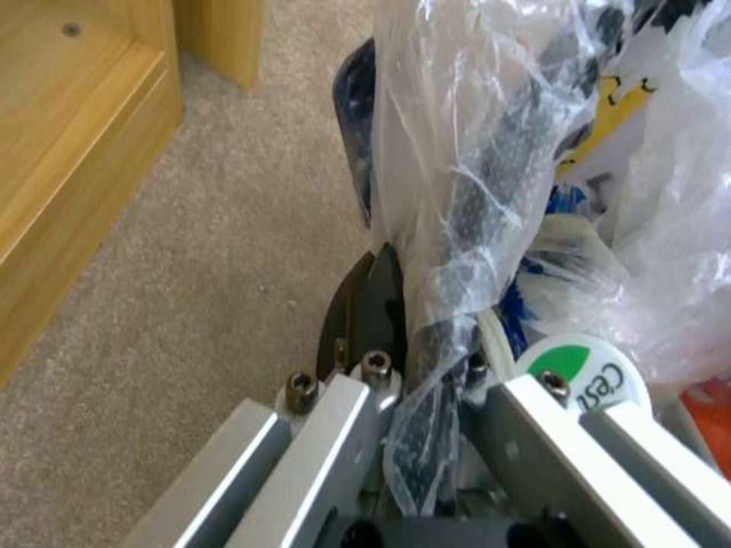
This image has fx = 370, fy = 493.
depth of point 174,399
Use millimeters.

340 mm

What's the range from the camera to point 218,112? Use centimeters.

45.5 cm

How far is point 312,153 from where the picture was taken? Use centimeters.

48.5 cm

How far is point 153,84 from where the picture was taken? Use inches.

13.7 in

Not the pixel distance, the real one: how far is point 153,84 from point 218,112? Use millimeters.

109 mm

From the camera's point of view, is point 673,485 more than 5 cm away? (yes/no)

yes

